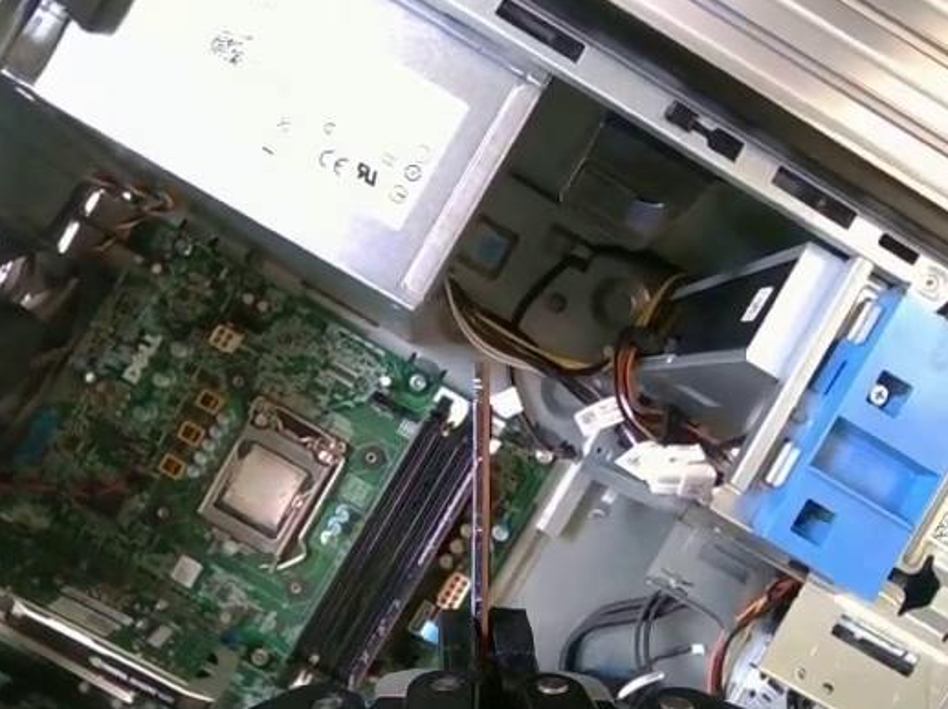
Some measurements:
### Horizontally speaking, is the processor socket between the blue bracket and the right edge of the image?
no

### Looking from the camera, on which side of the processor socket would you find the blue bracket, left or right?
right

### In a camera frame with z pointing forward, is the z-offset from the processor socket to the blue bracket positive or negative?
negative

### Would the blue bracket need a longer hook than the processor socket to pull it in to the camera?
no

